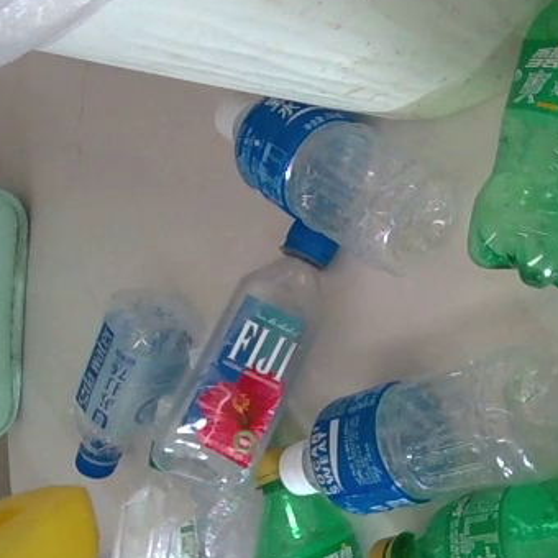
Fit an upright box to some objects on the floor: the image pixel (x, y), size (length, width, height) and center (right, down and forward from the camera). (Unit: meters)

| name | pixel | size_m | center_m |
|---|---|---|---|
| clear bottle blue label | [235, 406] | [0.085, 0.033, 0.084] | [-0.001, 0.056, 0.375] |

